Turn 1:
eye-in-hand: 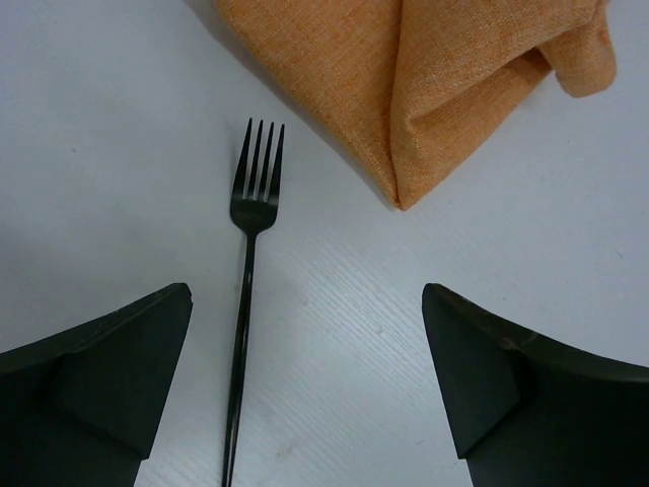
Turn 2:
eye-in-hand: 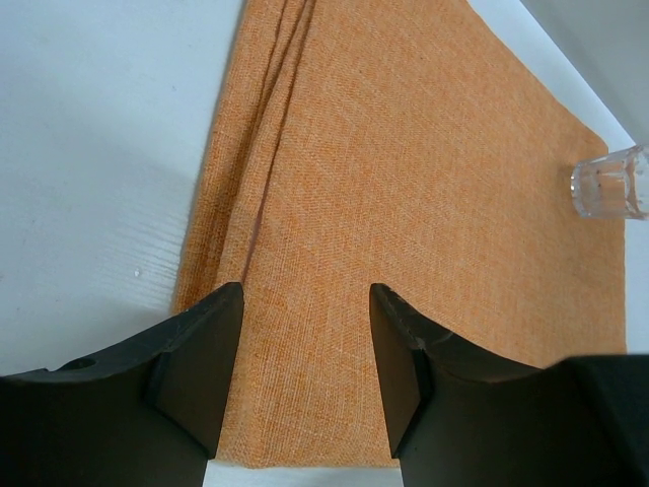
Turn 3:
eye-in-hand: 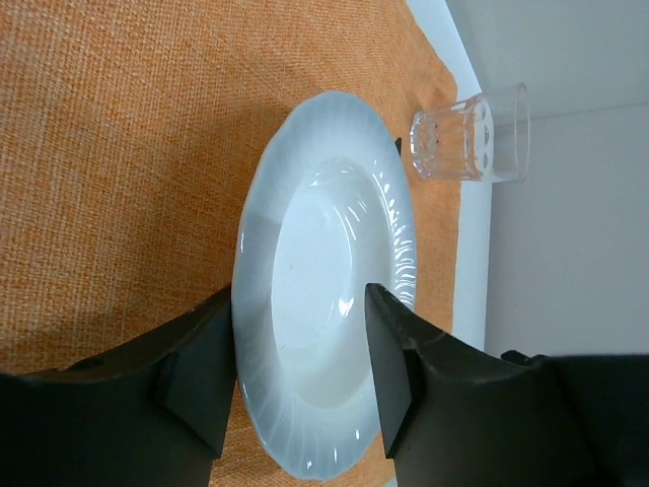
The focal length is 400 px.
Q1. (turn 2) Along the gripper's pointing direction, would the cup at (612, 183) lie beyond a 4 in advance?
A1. yes

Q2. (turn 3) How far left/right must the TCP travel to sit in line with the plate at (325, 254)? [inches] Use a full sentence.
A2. I need to move sideways to line up with the plate at (325, 254), and the move is 0.2 in to the right.

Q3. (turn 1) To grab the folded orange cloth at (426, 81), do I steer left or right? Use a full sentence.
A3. The folded orange cloth at (426, 81) is positioned to the gripper's right.

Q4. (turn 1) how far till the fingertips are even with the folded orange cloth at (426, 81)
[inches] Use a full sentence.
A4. Along the tool axis, the folded orange cloth at (426, 81) sits beyond the tool tip by 4.6 in.

